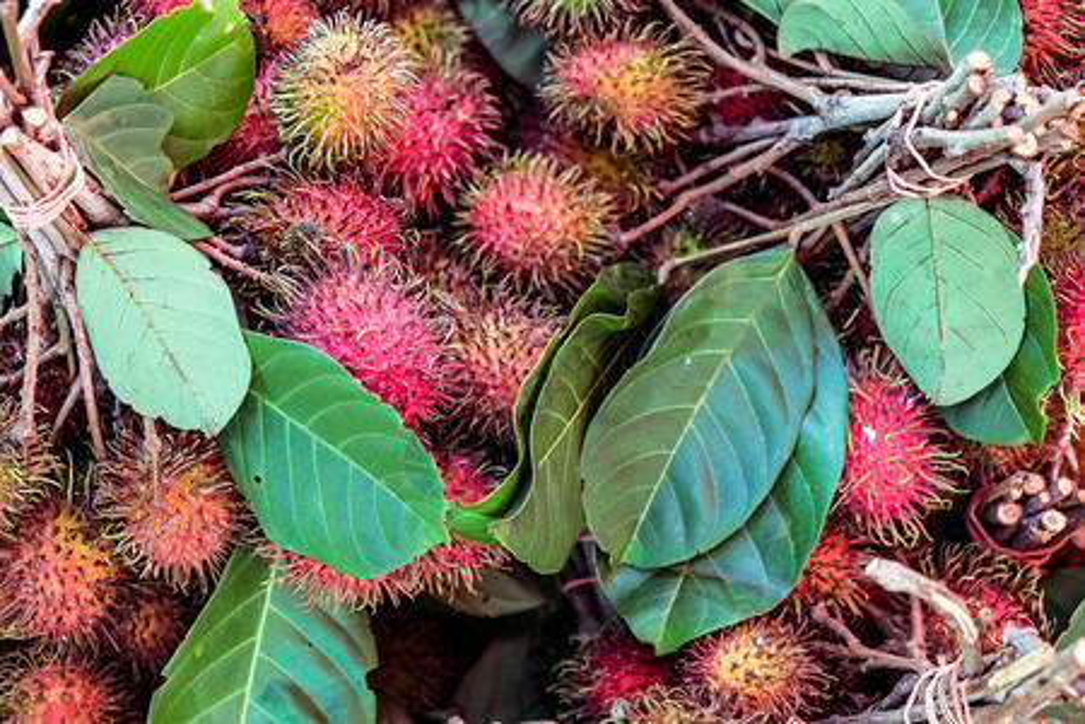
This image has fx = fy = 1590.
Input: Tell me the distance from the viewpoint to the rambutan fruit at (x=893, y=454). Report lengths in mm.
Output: 466 mm, roughly.
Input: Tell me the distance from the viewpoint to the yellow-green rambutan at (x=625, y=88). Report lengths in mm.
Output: 491 mm, roughly.
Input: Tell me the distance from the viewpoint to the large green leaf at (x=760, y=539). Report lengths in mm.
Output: 458 mm, roughly.
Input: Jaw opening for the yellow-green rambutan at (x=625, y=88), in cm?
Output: About 5.0 cm across.
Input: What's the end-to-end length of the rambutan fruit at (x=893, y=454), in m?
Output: It comes to about 0.056 m.
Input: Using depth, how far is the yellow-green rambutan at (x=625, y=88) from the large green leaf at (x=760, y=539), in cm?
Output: They're about 14.4 cm apart.
